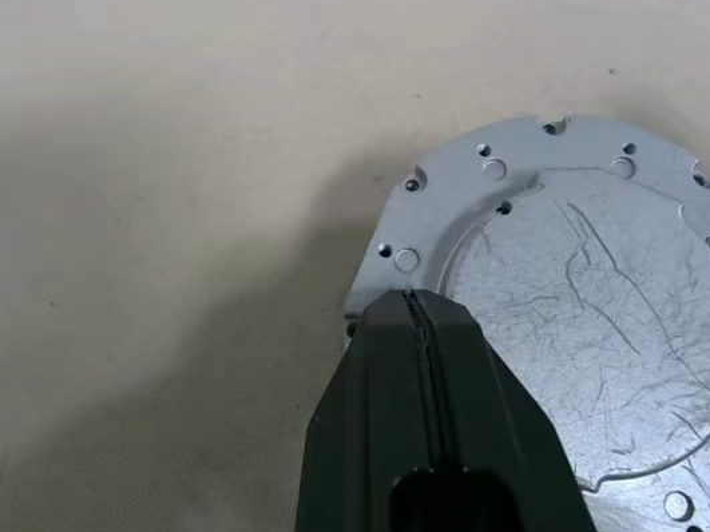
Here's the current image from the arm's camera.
Give the depth of the spot at 465,322 relative to the camera. [centimeters] Answer in JSON.
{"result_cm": 7.7}
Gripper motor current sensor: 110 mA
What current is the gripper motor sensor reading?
110 mA
Tell me how far it is between the spot at pixel 593,301 and the spot at 169,254. [centimeters] Answer in JSON.
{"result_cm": 9.8}
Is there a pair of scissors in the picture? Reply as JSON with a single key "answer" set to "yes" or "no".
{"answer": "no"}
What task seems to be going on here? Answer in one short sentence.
The gripper seems to be reaching for or grasping the edge of a round metal part.
Looking at this photo, what's the depth of the spot at 169,254 in centimeters? Answer in JSON.
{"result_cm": 13.2}
How far is the spot at pixel 593,301 from where the picture was taken in centimeters? Answer in JSON.
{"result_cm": 10.3}
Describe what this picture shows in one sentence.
A black gripper is at the edge of a scratched, silver round metal part with holes around its rim, lying on a plain beige surface.
